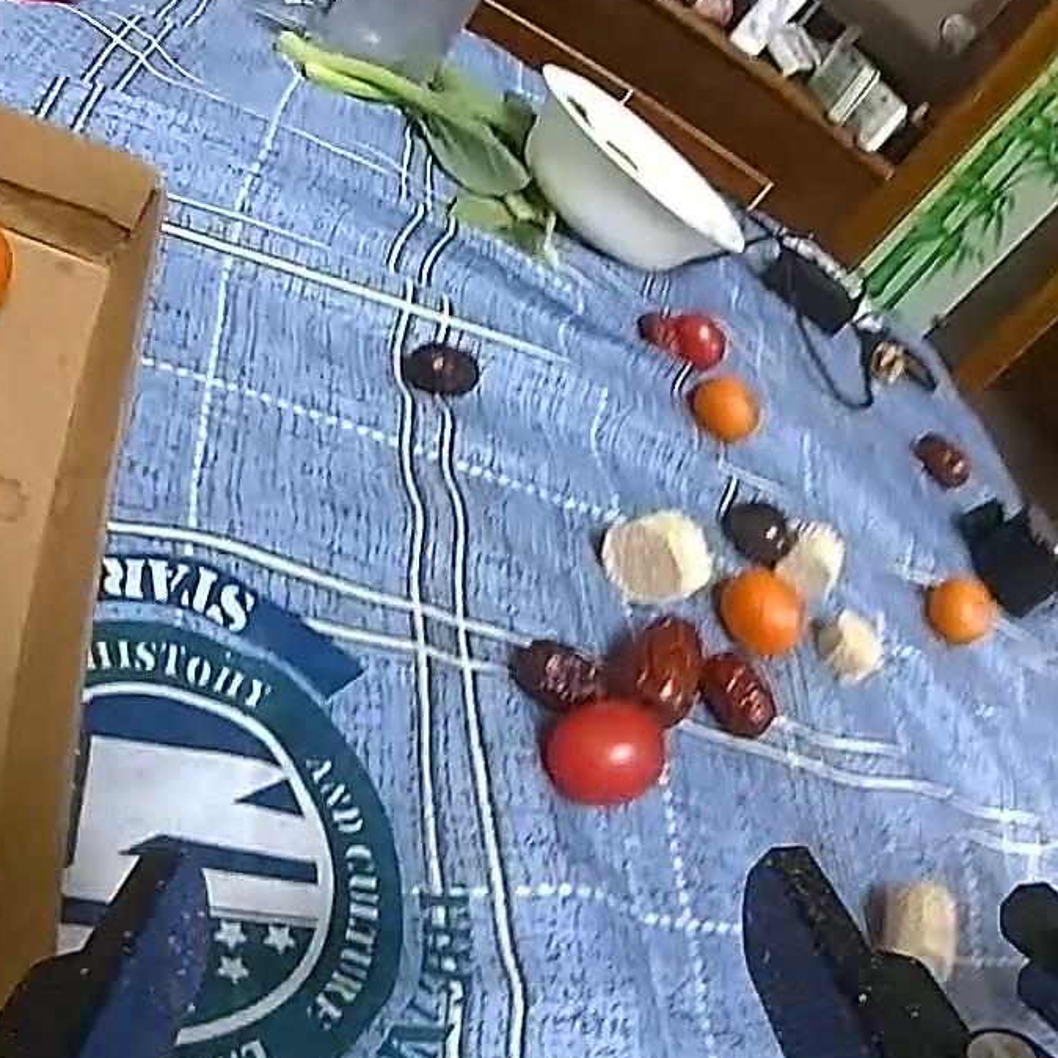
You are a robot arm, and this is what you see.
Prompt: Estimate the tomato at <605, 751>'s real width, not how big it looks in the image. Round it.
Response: 4 cm

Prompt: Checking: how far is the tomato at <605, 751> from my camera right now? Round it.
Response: 25 cm

